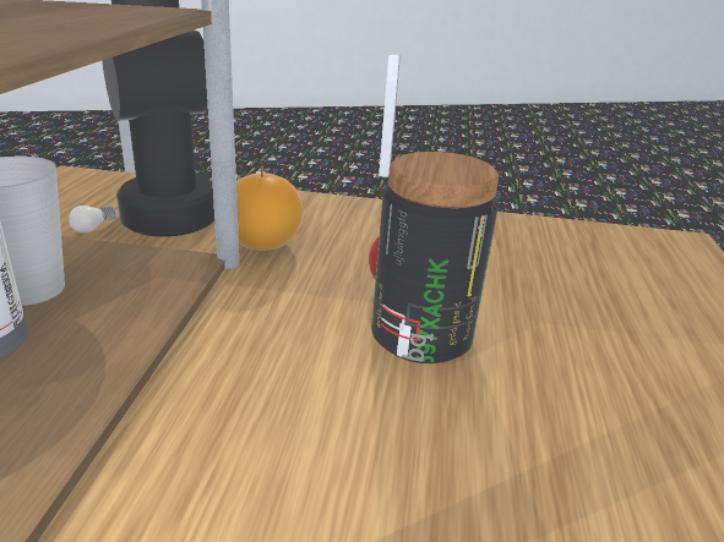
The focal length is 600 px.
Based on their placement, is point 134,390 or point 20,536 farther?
point 134,390

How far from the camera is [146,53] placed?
51.5 cm

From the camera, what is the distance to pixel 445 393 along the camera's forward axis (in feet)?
1.330

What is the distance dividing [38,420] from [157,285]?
6.43 inches

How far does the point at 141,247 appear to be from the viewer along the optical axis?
54.2 centimetres

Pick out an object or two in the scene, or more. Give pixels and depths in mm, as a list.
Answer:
- cup [28, 222]: 415 mm
- bulb [90, 217]: 568 mm
- jar [433, 255]: 384 mm

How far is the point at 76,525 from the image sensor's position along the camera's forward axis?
29.4 cm

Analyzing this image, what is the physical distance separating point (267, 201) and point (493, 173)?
0.217m

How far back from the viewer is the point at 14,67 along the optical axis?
23.1 cm

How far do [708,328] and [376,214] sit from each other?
328 millimetres

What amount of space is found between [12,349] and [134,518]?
172mm

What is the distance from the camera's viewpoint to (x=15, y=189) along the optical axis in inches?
15.66

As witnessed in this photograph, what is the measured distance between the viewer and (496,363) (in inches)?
17.26

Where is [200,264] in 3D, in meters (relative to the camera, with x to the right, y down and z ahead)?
(-0.143, -0.006, 0.521)

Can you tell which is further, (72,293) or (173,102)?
(173,102)

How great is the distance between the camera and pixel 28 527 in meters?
0.280

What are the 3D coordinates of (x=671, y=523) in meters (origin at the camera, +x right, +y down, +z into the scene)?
(0.163, 0.133, 0.326)
